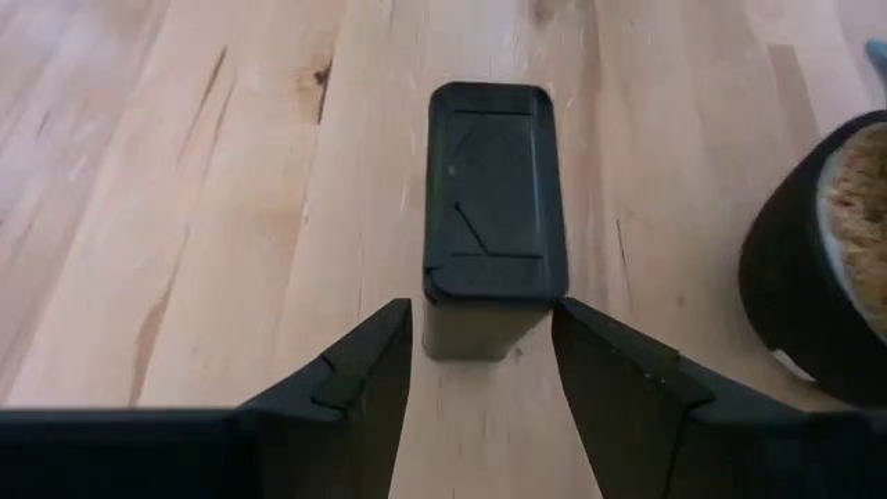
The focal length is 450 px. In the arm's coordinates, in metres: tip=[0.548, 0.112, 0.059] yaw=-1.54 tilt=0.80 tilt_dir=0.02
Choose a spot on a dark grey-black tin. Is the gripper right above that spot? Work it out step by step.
Dark grey-black tin: at (494, 194)
Going straight down, the gripper lands at: (485, 323)
Offset right in the image ≈ 0.000 m
Offset up in the image ≈ 0.021 m
Image right, in the arm's axes = (cos(yaw), sin(yaw)) = (cos(-1.54), sin(-1.54)) = (0.031, -1.000)
Image up, in the arm's axes = (-sin(yaw), cos(yaw)) = (1.000, 0.031)
Move = offset right × image right + offset up × image up = 0.000 × (0.031, -1.000) + 0.021 × (1.000, 0.031) = (0.021, 0.001) m
New position = tip + move = (0.548, 0.112) + (0.021, 0.001) = (0.569, 0.113) m
Distance to move = √(0.021² + 0.001²) = 0.021 m
Lined up (within 0.02 m)? 0.021 ≥ 0.02, so no
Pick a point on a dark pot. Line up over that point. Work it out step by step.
Dark pot: at (826, 265)
Going straight down, the gripper lands at: (485, 323)
Offset right in the image ≈ 0.094 m
Offset up in the image ≈ 0.017 m
Image right, in the arm's axes = (cos(yaw), sin(yaw)) = (cos(-1.54), sin(-1.54)) = (0.031, -1.000)
Image up, in the arm's axes = (-sin(yaw), cos(yaw)) = (1.000, 0.031)
Move = offset right × image right + offset up × image up = 0.094 × (0.031, -1.000) + 0.017 × (1.000, 0.031) = (0.020, -0.093) m
New position = tip + move = (0.548, 0.112) + (0.020, -0.093) = (0.568, 0.019) m
Distance to move = √(0.020² + (-0.093)²) = 0.095 m
Already lined up (within 0.02 m)? 0.095 ≥ 0.02, so no
